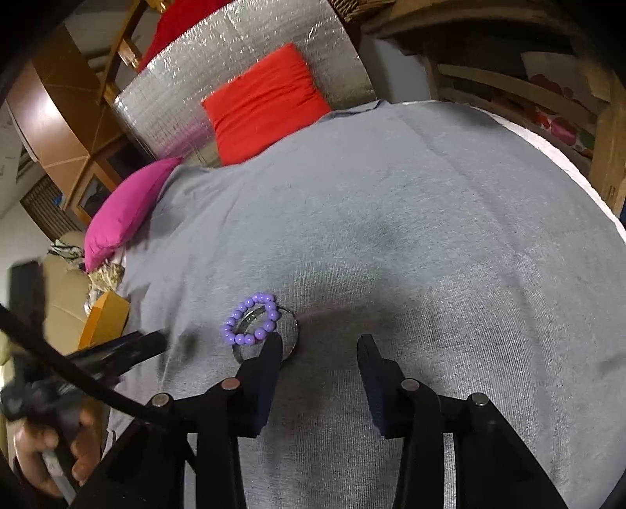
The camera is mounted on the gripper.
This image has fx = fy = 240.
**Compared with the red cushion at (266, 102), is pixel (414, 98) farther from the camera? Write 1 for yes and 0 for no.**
1

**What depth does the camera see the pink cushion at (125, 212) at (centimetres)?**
Approx. 47.3 cm.

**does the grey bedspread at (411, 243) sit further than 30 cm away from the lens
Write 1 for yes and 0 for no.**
0

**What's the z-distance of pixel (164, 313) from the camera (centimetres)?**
Approx. 29.9 cm.

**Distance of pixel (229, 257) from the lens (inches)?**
Approx. 11.5 in.

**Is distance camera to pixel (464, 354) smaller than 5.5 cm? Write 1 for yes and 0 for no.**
0

